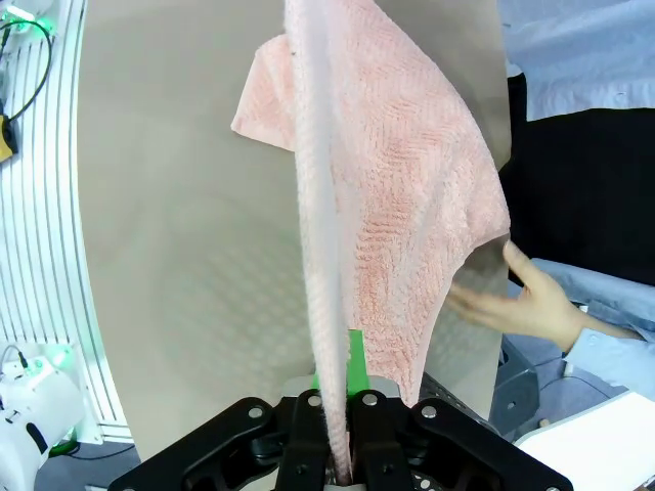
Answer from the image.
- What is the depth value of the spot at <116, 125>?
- About 39.6 cm from the camera.
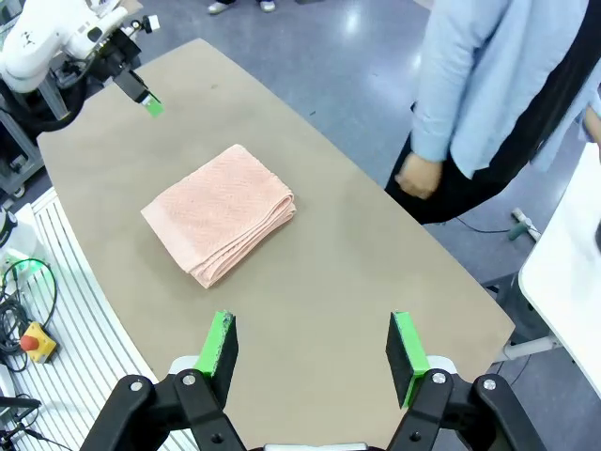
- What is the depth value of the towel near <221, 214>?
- About 62.6 cm from the camera.
